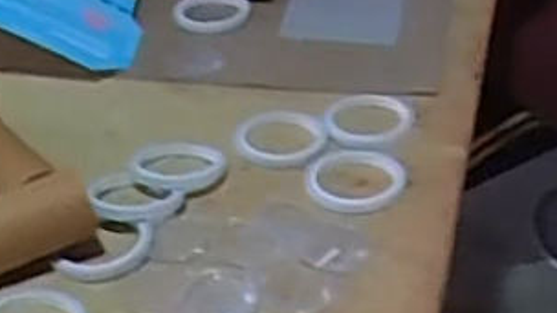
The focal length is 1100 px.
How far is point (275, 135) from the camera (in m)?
0.557
